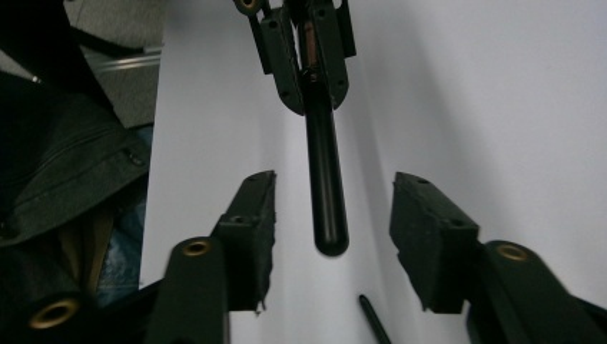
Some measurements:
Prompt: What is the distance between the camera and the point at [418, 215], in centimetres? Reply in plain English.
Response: The point at [418, 215] lies at roughly 8.0 centimetres from the camera.

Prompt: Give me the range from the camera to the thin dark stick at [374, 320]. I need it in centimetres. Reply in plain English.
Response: In camera coordinates, the thin dark stick at [374, 320] has a depth of 17.1 centimetres.

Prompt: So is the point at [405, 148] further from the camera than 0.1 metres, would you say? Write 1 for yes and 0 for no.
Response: 1

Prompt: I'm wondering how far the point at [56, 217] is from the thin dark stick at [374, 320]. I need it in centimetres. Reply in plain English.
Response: The distance from the thin dark stick at [374, 320] to the point at [56, 217] is 27.4 centimetres.

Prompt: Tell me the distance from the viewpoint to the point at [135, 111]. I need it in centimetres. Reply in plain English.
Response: The point at [135, 111] sits 102.2 centimetres from the camera.

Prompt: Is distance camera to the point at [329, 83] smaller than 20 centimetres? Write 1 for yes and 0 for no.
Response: 1

